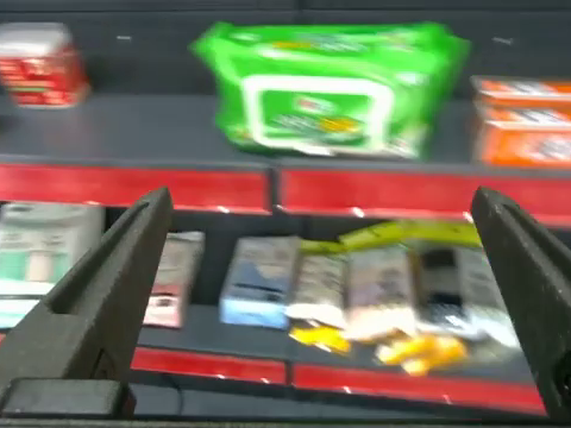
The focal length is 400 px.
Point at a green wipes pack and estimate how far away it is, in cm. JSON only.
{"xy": [332, 88], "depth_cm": 31.3}
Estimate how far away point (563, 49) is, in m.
0.537
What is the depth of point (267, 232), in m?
0.845
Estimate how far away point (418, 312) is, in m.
0.629
